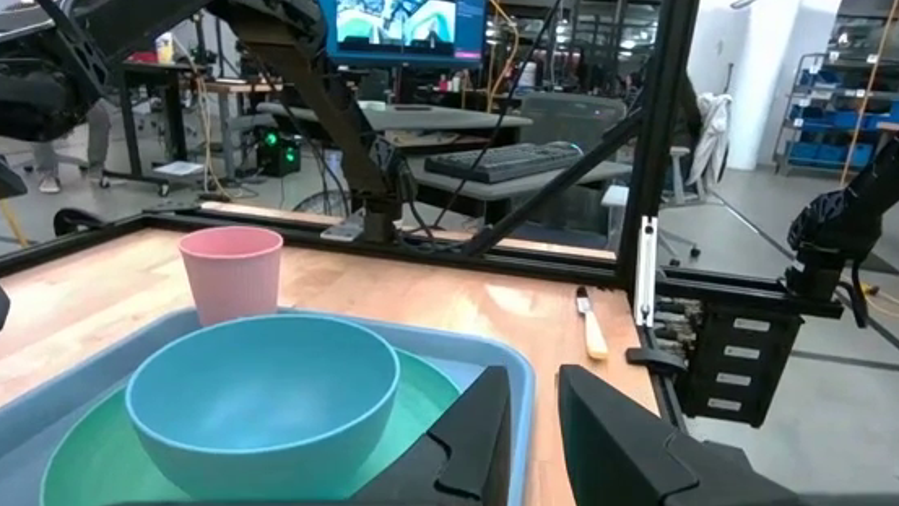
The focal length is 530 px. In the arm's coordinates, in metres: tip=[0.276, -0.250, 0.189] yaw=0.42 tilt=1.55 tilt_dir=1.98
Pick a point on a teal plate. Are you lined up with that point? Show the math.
Teal plate: pixel (103, 472)
Spot straight below the gripper: below the image
Gap right in the image: about -0.211 m
Gap up in the image: about 0.158 m
Image right, in the arm's axes = (cos(yaw), sin(yaw)) = (cos(0.42), sin(0.42)) = (0.913, 0.408)
Image up, in the arm's axes = (-sin(yaw), cos(yaw)) = (-0.408, 0.913)
Move = gap right * image right + gap up * image up = -0.211 * (0.913, 0.408) + 0.158 * (-0.408, 0.913) = (-0.257, 0.058) m
Goal = tip + move = (0.276, -0.250) + (-0.257, 0.058) = (0.019, -0.192) m
Length of the move = sqrt((-0.257)^2 + 0.058^2) = 0.263 m
Lined up (within 0.02 m)? 0.263 >= 0.02, so no
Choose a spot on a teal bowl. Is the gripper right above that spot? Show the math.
Teal bowl: pixel (260, 397)
Spot straight below the gripper: below the image
Gap right in the image: about -0.138 m
Gap up in the image: about 0.215 m
Image right, in the arm's axes = (cos(yaw), sin(yaw)) = (cos(0.42), sin(0.42)) = (0.913, 0.408)
Image up, in the arm's axes = (-sin(yaw), cos(yaw)) = (-0.408, 0.913)
Move = gap right * image right + gap up * image up = -0.138 * (0.913, 0.408) + 0.215 * (-0.408, 0.913) = (-0.214, 0.140) m
Goal = tip + move = (0.276, -0.250) + (-0.214, 0.140) = (0.062, -0.110) m
Length of the move = sqrt((-0.214)^2 + 0.140^2) = 0.256 m
Lined up (within 0.02 m)? 0.256 >= 0.02, so no
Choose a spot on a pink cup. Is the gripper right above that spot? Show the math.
Pink cup: pixel (225, 270)
Spot straight below the gripper: below the image
Gap right in the image: about -0.202 m
Gap up in the image: about 0.305 m
Image right, in the arm's axes = (cos(yaw), sin(yaw)) = (cos(0.42), sin(0.42)) = (0.913, 0.408)
Image up, in the arm's axes = (-sin(yaw), cos(yaw)) = (-0.408, 0.913)
Move = gap right * image right + gap up * image up = -0.202 * (0.913, 0.408) + 0.305 * (-0.408, 0.913) = (-0.309, 0.196) m
Goal = tip + move = (0.276, -0.250) + (-0.309, 0.196) = (-0.033, -0.054) m
Length of the move = sqrt((-0.309)^2 + 0.196^2) = 0.366 m
Lined up (within 0.02 m)? 0.366 >= 0.02, so no
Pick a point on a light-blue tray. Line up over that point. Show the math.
Light-blue tray: pixel (5, 446)
Spot straight below the gripper: below the image
Gap right in the image: about -0.299 m
Gap up in the image: about 0.192 m
Image right, in the arm's axes = (cos(yaw), sin(yaw)) = (cos(0.42), sin(0.42)) = (0.913, 0.408)
Image up, in the arm's axes = (-sin(yaw), cos(yaw)) = (-0.408, 0.913)
Move = gap right * image right + gap up * image up = -0.299 * (0.913, 0.408) + 0.192 * (-0.408, 0.913) = (-0.351, 0.053) m
Goal = tip + move = (0.276, -0.250) + (-0.351, 0.053) = (-0.075, -0.197) m
Length of the move = sqrt((-0.351)^2 + 0.053^2) = 0.355 m
Lined up before moving (within 0.02 m)? 0.355 >= 0.02, so no
